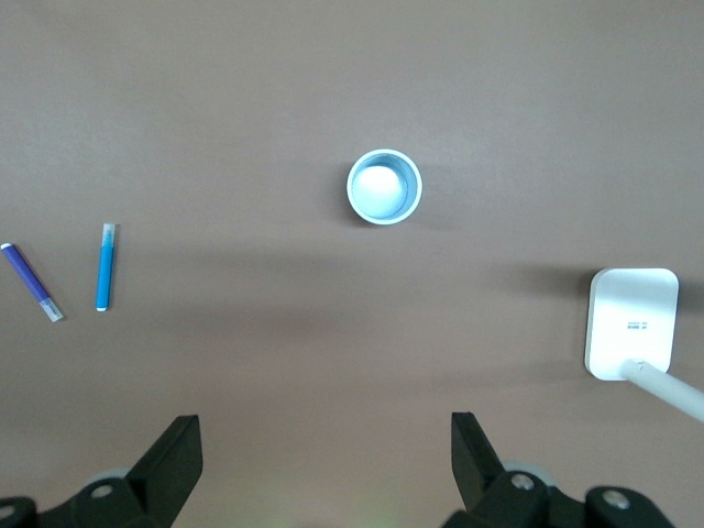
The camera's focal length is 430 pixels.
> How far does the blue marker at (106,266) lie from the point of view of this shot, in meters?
0.620 meters
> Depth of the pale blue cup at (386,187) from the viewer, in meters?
0.589 meters
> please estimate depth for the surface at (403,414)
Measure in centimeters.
65.7 centimeters
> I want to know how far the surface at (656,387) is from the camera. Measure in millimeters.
549 millimeters
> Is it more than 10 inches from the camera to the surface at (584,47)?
yes
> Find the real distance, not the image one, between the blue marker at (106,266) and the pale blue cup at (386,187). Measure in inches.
16.7 inches
